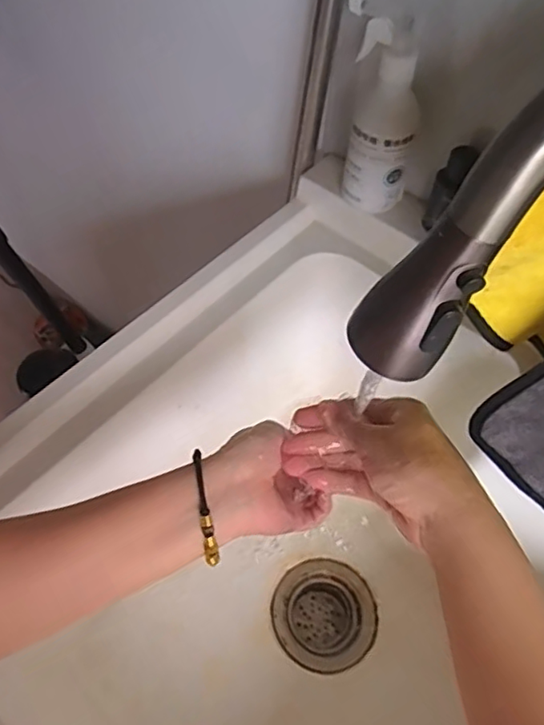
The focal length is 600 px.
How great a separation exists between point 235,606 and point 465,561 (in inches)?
15.53

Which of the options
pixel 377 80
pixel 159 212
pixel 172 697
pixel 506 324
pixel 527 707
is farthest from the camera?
pixel 159 212

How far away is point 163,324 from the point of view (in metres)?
0.557

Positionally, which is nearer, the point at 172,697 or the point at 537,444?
the point at 537,444

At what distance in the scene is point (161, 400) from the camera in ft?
1.817

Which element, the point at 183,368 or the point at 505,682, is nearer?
the point at 505,682

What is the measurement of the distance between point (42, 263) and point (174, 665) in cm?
156.2

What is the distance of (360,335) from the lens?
0.311 m

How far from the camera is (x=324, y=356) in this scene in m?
0.674

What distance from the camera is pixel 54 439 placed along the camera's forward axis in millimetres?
499

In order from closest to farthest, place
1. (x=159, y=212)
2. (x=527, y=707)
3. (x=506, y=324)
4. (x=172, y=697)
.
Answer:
(x=527, y=707), (x=506, y=324), (x=172, y=697), (x=159, y=212)

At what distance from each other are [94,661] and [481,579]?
44.1 centimetres

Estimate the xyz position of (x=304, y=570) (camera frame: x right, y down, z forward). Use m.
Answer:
(0.035, 0.227, 0.666)

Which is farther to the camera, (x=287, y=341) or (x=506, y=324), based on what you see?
(x=287, y=341)

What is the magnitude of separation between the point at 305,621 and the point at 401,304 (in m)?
0.506

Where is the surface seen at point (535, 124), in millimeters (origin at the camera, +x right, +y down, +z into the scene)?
(96, -86, 213)

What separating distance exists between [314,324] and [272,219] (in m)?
0.122

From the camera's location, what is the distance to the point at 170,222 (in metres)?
1.788

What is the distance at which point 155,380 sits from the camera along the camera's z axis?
53.7 cm

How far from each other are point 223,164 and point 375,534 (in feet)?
4.228

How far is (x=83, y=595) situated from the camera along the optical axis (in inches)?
13.67

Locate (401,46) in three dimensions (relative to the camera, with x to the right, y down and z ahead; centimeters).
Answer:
(10.8, -26.3, 48.6)

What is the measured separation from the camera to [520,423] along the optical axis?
40.1cm
